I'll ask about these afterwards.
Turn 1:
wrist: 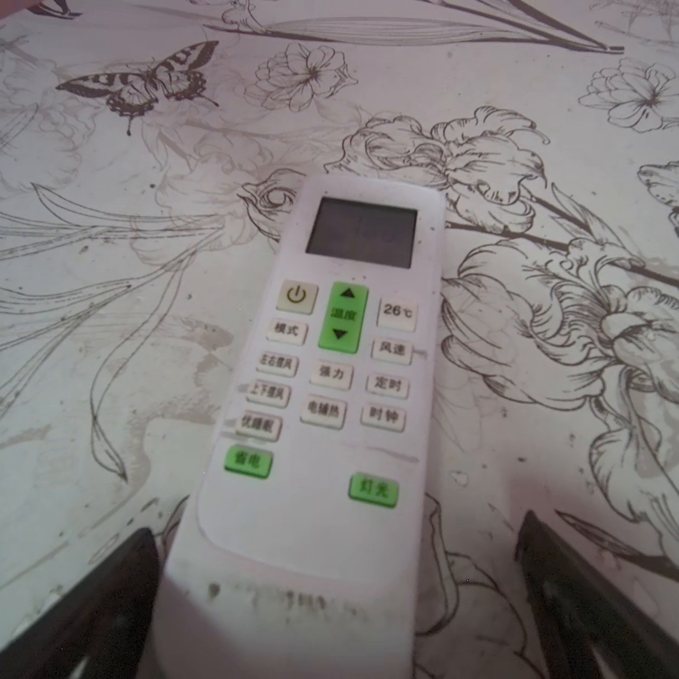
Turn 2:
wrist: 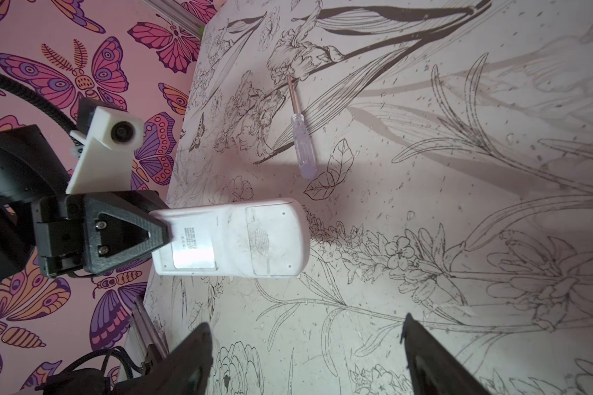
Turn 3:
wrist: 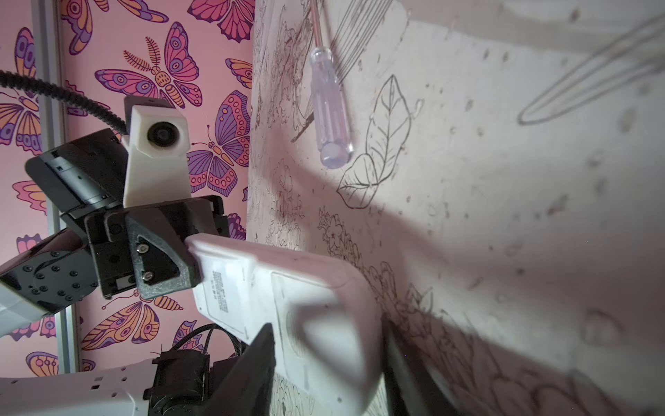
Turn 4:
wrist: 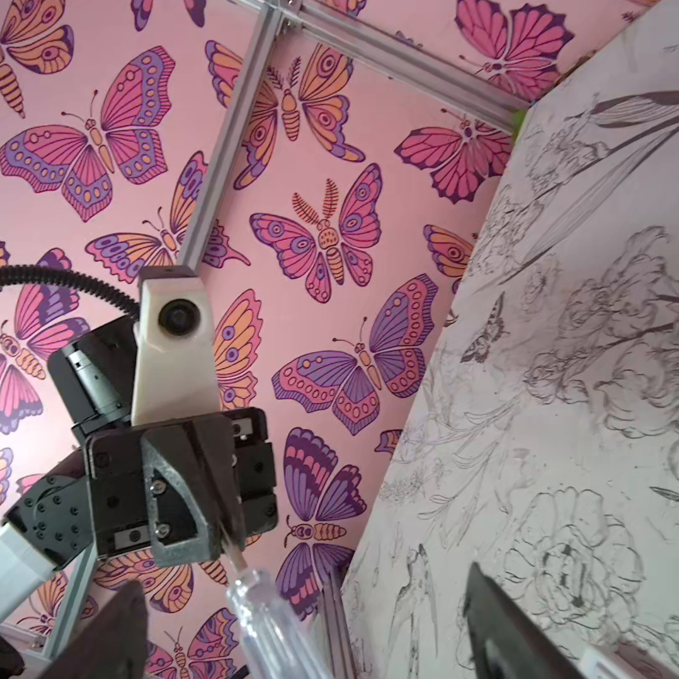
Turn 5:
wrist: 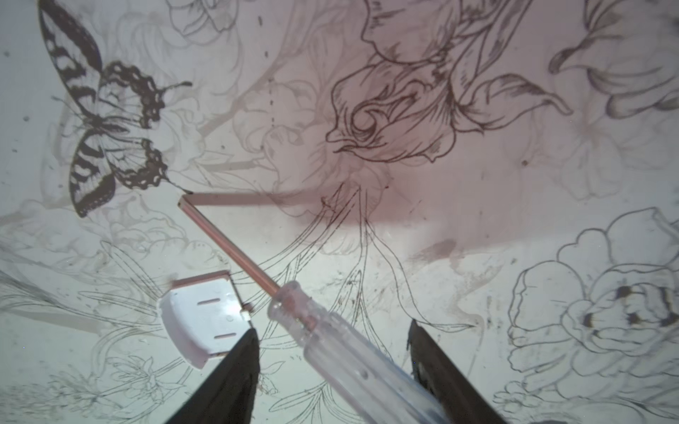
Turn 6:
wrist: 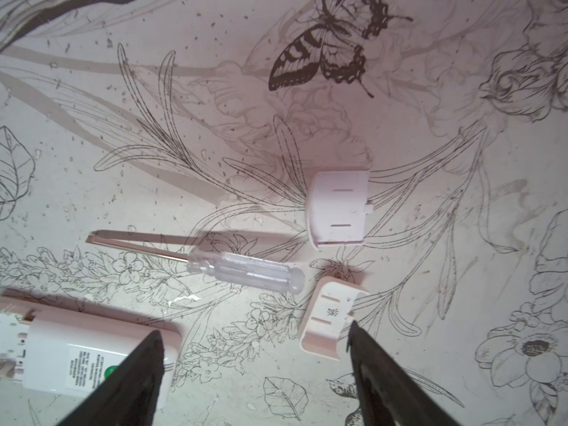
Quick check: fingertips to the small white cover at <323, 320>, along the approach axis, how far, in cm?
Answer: 6.5
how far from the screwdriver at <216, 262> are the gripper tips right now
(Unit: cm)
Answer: 8.2
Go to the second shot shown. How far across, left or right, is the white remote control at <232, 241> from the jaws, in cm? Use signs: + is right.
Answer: -5.5
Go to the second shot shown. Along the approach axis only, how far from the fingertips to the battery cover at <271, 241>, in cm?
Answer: 7.8
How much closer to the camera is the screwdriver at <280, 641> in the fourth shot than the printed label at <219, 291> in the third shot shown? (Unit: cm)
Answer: 3.3
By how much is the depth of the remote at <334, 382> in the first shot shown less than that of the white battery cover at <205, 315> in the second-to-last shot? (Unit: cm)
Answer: 3.3
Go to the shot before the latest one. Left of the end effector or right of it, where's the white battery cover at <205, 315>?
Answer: left
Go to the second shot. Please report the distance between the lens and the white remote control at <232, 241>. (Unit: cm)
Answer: 17.9
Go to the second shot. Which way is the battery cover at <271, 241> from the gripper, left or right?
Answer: left
